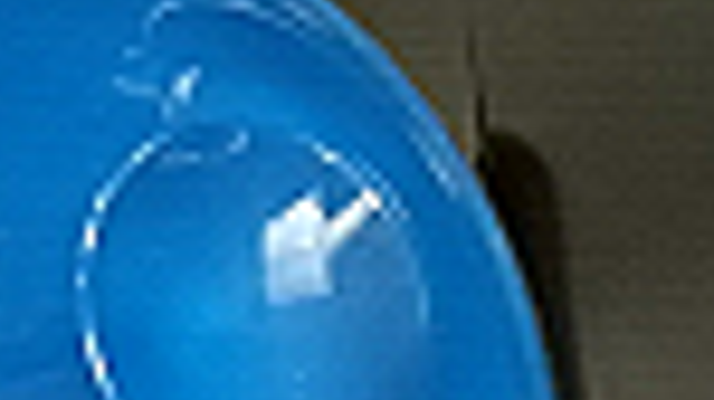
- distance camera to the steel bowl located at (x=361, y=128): Can't see any steel bowl
- line length the point at (x=328, y=376) to the point at (x=233, y=223): 3.8 cm
- the blue bowl located at (x=99, y=252) distance from viewpoint: 20.2 cm
- the point at (x=23, y=261) depth value: 19.7 cm
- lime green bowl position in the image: Not in frame
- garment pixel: Garment not visible
